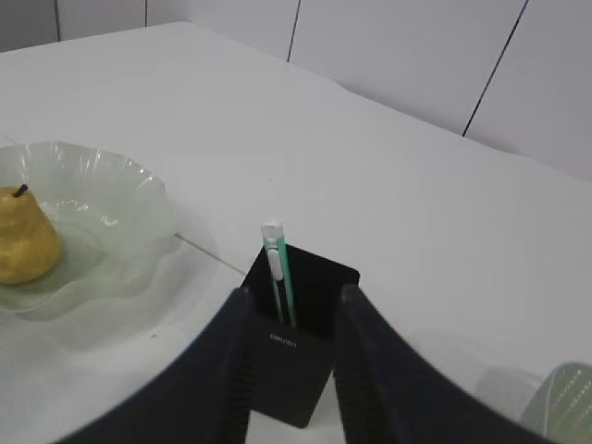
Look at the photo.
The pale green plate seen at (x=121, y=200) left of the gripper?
yep

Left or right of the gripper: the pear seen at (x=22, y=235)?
left

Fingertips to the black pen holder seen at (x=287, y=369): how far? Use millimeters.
around 199mm

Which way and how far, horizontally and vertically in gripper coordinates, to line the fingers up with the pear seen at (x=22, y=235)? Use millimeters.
left: 207mm, down: 96mm

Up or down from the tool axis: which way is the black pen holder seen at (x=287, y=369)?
down

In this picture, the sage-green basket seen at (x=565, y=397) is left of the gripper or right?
right

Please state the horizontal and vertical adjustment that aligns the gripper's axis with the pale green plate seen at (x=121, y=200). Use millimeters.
left: 169mm, down: 115mm

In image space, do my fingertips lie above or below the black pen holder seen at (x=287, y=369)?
above

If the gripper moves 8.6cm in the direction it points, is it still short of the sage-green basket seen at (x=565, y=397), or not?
yep

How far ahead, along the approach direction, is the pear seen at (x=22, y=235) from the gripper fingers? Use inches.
around 8.7in

